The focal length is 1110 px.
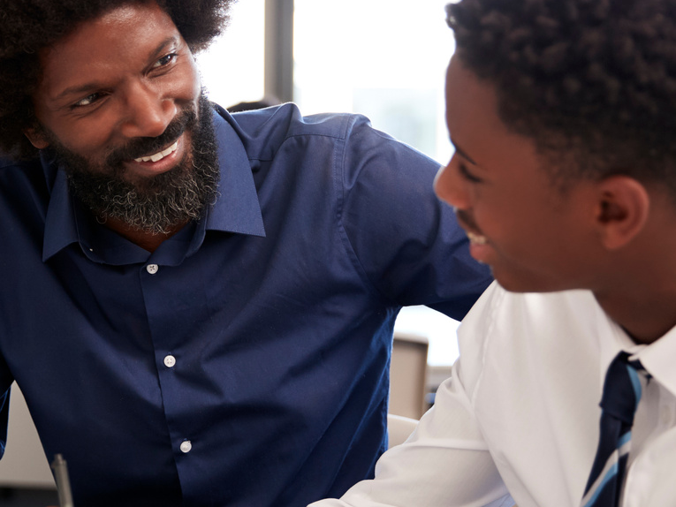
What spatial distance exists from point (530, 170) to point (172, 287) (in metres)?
0.65

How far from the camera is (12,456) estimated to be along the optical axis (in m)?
3.27

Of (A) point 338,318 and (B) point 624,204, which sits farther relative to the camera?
(A) point 338,318

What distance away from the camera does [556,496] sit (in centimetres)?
104

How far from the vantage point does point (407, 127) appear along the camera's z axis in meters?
5.40

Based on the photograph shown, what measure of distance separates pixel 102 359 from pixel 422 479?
0.46 meters

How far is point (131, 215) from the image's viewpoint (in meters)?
1.38

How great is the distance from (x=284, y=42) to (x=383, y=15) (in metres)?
0.48

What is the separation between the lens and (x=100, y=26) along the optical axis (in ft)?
4.51

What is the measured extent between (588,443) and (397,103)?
14.6 feet

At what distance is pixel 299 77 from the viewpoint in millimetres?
5361

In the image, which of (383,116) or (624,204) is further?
(383,116)

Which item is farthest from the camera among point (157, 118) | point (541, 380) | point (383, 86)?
point (383, 86)

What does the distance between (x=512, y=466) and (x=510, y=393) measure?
0.23 ft

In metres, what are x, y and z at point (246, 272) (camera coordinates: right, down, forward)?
(-0.12, 0.02, 1.43)

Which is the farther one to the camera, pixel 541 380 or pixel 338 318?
pixel 338 318

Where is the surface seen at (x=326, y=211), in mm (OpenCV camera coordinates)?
(-15, -54, 1451)

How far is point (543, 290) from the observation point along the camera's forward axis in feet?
3.03

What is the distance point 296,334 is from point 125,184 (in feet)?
0.95

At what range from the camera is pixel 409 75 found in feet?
17.5

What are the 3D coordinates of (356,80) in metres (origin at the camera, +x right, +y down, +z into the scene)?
(0.09, -0.82, 5.37)

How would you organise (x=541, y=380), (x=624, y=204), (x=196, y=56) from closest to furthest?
(x=624, y=204)
(x=541, y=380)
(x=196, y=56)

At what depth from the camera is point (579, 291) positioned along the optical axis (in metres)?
1.01
